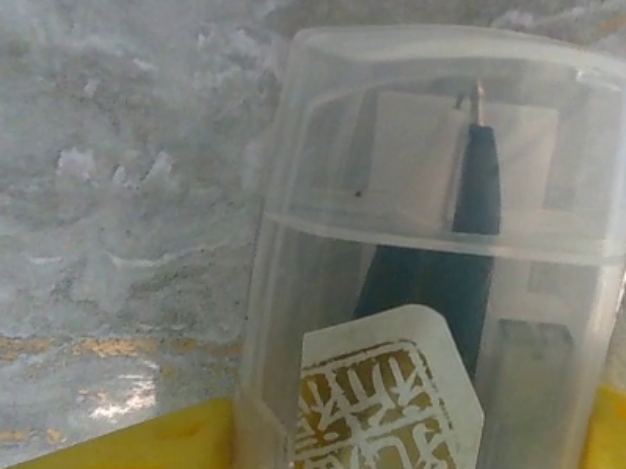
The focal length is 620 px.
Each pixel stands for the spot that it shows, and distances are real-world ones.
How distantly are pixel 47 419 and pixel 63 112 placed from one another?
48mm

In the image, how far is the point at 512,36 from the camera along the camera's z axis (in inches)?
2.89

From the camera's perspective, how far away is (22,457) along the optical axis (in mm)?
104

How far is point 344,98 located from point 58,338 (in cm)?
5.5

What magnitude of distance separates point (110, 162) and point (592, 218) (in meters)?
0.064

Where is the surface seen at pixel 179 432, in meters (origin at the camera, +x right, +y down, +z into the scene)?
(-0.017, 0.025, 0.083)

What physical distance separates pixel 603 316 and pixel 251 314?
4.8 cm

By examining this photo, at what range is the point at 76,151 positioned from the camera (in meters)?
0.086

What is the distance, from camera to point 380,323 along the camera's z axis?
0.080 metres

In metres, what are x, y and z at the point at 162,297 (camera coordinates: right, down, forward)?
(-0.021, 0.009, 0.092)

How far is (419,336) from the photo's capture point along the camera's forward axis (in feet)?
0.258

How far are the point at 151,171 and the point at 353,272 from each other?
3.0cm

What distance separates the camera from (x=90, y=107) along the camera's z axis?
8.3 centimetres

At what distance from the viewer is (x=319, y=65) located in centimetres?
7.7

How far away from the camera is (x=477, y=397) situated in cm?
7.7

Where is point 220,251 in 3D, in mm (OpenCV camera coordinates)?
(-13, 2, 88)

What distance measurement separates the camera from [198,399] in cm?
9.7

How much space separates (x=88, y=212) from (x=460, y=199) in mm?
51
